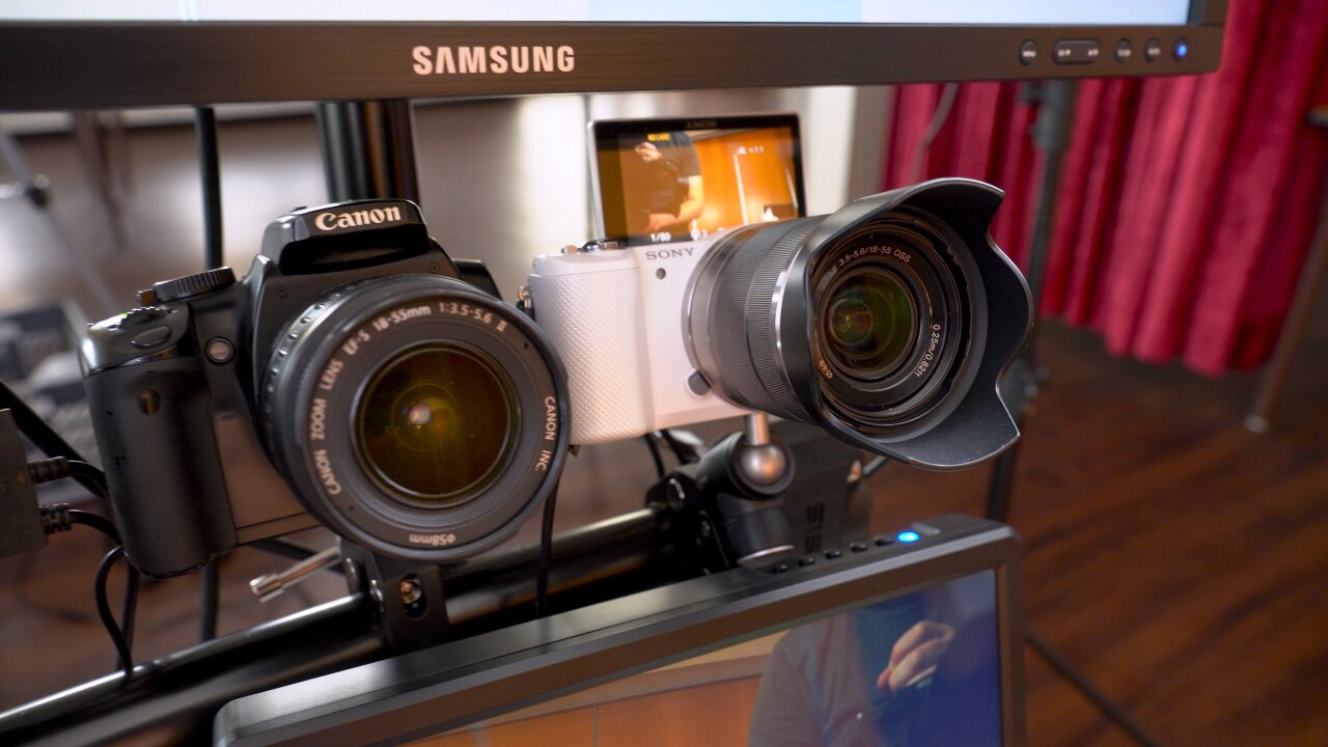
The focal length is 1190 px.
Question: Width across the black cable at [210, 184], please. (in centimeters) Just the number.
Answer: 0.6

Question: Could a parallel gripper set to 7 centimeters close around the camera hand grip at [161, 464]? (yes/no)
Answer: Yes

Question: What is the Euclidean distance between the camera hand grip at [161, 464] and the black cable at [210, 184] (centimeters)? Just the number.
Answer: 14.0

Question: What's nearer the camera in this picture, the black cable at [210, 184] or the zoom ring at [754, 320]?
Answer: zoom ring

